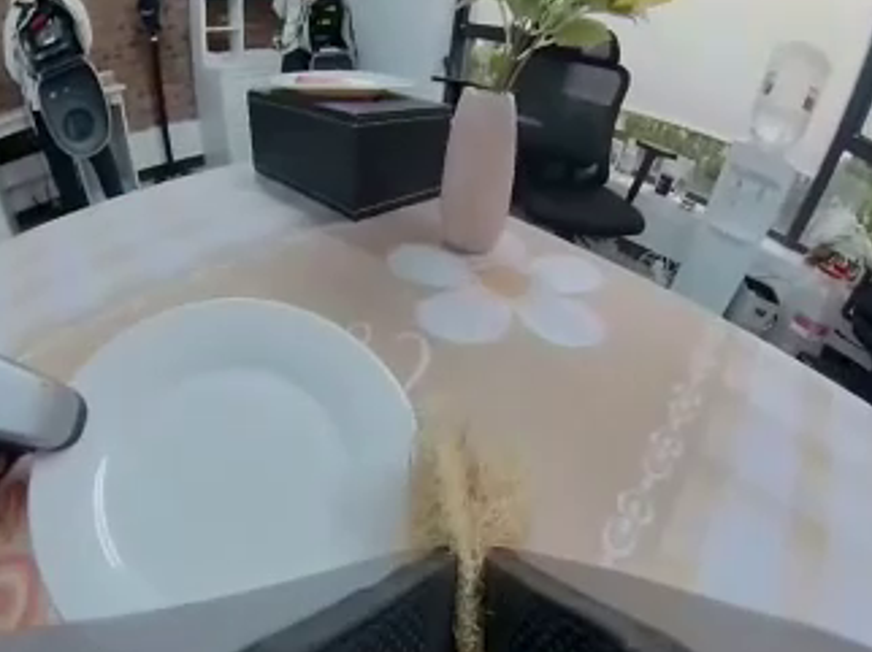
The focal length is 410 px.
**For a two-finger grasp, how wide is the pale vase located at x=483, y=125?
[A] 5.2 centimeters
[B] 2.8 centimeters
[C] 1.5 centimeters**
A

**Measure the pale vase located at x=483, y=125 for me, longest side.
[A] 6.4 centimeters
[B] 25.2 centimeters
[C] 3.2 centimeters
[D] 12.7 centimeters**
D

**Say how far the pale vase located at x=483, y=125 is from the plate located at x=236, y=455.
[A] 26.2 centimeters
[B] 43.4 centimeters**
A

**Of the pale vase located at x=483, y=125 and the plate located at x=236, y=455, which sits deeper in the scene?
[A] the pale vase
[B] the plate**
A

